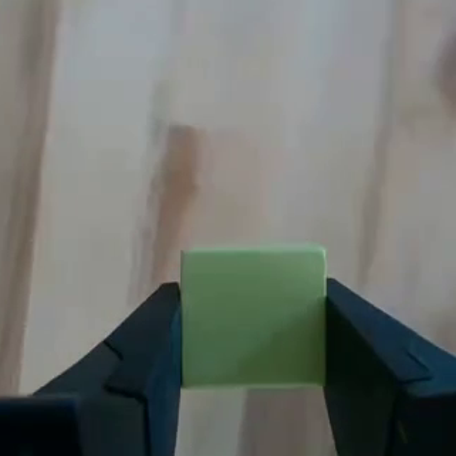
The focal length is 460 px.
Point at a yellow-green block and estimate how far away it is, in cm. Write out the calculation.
Position in the image: (253, 287)
Edges: (253, 248), (255, 386)
Size in pixels = sqrt((255 - 253)**2 + (386 - 248)**2) = 138 px
Physical size ~ 2.7 cm
Distance = focal length * physical size / size in pixels = 460 * 2.7 / 138 = 9.0 cm
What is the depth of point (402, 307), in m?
0.186
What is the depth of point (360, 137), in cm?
18.0
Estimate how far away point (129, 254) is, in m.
0.174
